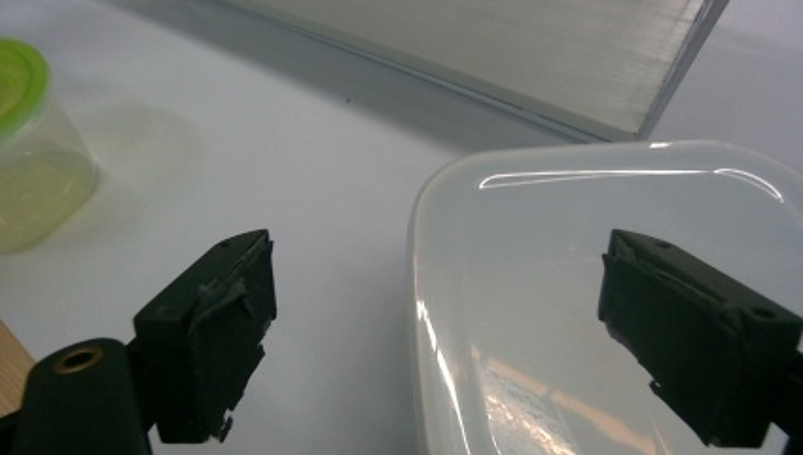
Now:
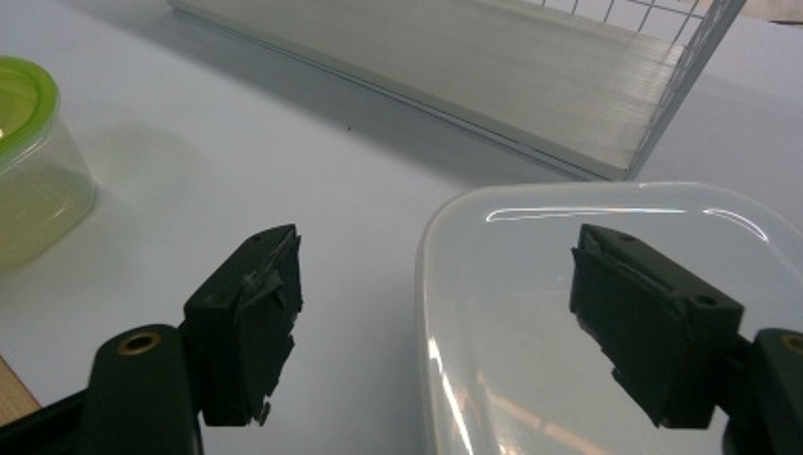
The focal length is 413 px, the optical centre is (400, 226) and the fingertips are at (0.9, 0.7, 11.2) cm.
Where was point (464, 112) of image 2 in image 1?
[467, 80]
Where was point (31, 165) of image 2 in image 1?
[31, 148]
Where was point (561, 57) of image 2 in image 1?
[570, 18]
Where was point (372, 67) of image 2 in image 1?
[372, 36]
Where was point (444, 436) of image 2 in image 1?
[434, 421]
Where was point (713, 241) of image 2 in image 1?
[724, 203]
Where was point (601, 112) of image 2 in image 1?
[611, 74]
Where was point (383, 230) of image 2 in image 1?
[380, 205]
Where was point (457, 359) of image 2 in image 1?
[450, 334]
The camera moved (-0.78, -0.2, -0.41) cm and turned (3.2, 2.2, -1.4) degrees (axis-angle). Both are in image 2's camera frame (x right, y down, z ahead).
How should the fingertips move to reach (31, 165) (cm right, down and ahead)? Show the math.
Same point in image 1: (31, 148)
Lens distortion: small
With the camera's turn undone = (31, 148) rotated by (-3.2, -2.2, 1.4) degrees = (7, 160)
Shift in x = 7 - 31 = -24 px
Pixels from centre = 7 - 400 = -393 px
Depth = (focal length * move right - pixels from centre * move ahead) / shift = (413 * (-0.78) - (-393) * (-0.41)) / (-24) = (-322.14 - 161.13) / (-24) = -483.27 / (-24) = 20.1 cm
Right of the camera ~ -18.2 cm
Down from the camera ~ -3.0 cm
From the fingertips = (right, down, depth) - fingertips = (-18.2, -3.0, 20.1) - (0.9, 0.7, 11.2) = (-19.1, -3.7, 8.9) cm
Between the fingers? no
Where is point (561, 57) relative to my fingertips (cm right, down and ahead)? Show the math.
Same point in image 1: (570, 18)
Lens distortion: small
With the camera's turn undone = (570, 18) rotated by (-3.2, -2.2, 1.4) degrees = (552, 53)
Shift in x = 552 - 561 = -9 px, too small to triangulate
Depth by eye ~ 28.1 cm
Right of the camera = (x - centre x) * depth / focal length = (561 - 400) * 28.1 / 413 = 11.0 cm
Down from the camera = (y - centre y) * depth / focal length = (57 - 226) * 28.1 / 413 = -11.5 cm
From the fingertips = (right, down, depth) - fingertips = (11.0, -11.5, 28.1) - (0.9, 0.7, 11.2) = (10.1, -12.2, 16.9) cm
Between the fingers? no
